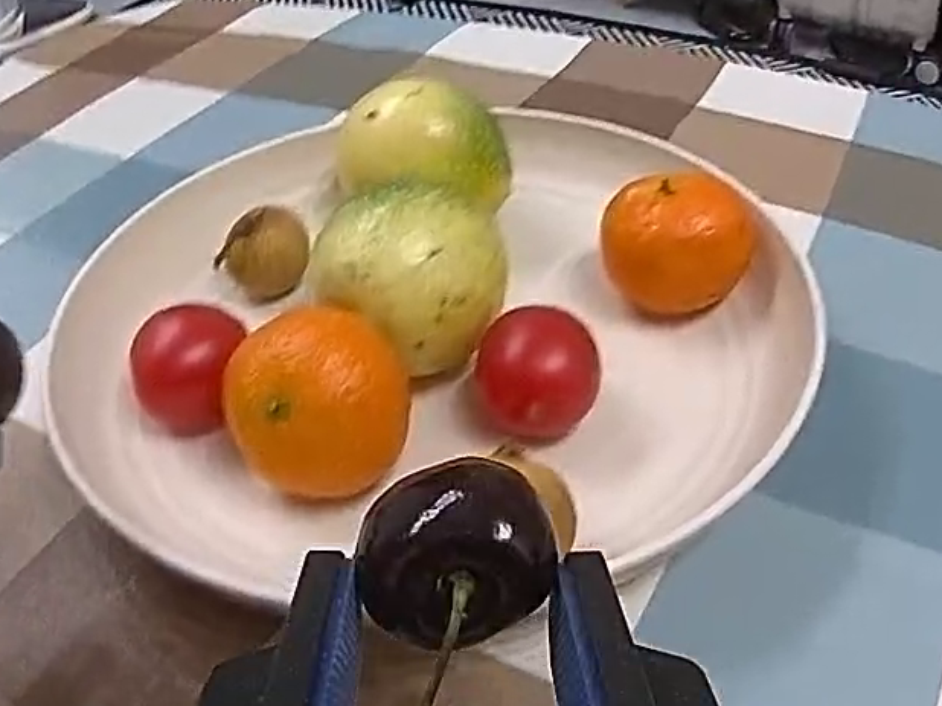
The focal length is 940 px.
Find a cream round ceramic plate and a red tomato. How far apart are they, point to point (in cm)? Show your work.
Cream round ceramic plate: pixel (698, 409), depth ≈ 23.5 cm
Red tomato: pixel (538, 362), depth ≈ 21.7 cm
Gap across the image ≈ 4.5 cm
Depth gap = 23.5 - 21.7 = 1.8 cm
Distance = √(gap across the image² + depth gap²) = √(4.5² + 1.8²) = 4.8 cm
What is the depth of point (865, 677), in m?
0.175
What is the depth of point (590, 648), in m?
0.099
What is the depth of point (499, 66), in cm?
42.6
